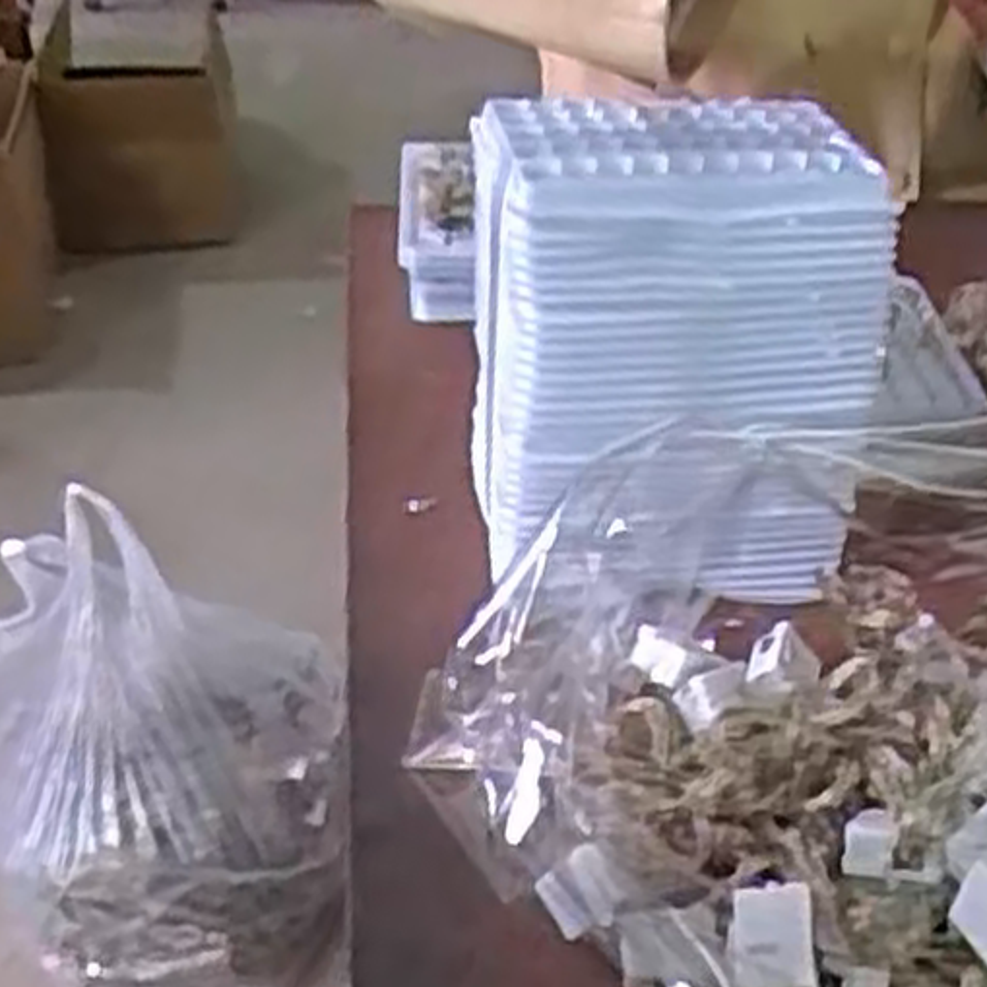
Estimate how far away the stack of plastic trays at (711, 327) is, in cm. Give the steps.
Edges: (721, 100), (721, 597)
Physical size ≈ 17.8 cm
Size in pixels = 597 - 100 = 497 px
Focal length ≈ 1540 px
Distance = focal length · physical size / size in pixels = 1540 · 17.8 / 497 = 55.2 cm
